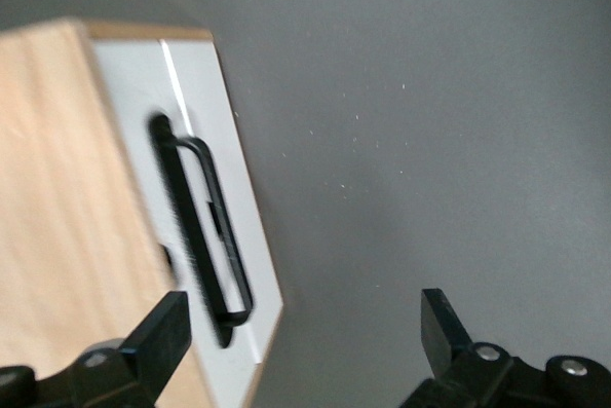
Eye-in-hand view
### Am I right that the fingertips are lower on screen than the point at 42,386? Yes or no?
No.

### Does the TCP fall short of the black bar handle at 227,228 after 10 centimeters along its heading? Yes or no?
Yes.

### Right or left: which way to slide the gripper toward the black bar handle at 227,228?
Left.

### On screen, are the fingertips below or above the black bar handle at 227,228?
Below.

